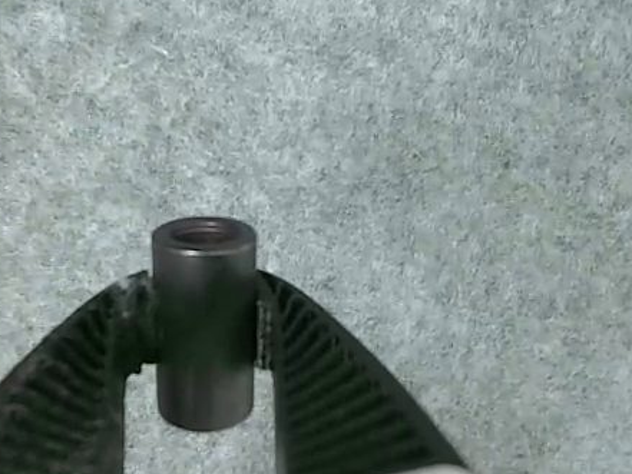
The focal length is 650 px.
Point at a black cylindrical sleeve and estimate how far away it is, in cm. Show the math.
Pixel: (205, 344)
Opposite edges: (205, 216), (205, 430)
Size in the image = 430 - 216 = 214 px
Physical size ~ 4.3 cm
Depth = focal length * physical size / size in the image = 650 * 4.3 / 214 = 13.1 cm
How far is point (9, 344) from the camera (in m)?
0.209
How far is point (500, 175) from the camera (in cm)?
22.4
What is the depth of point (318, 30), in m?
0.207
